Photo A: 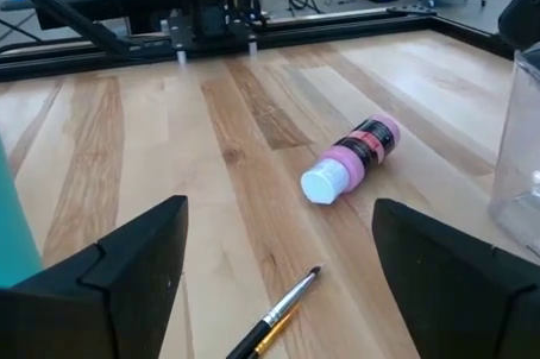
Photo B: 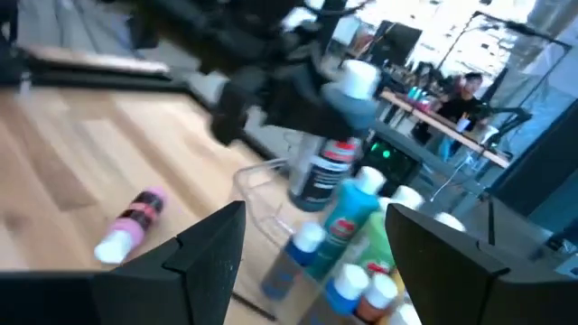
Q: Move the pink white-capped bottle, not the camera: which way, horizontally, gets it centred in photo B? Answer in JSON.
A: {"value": "right"}
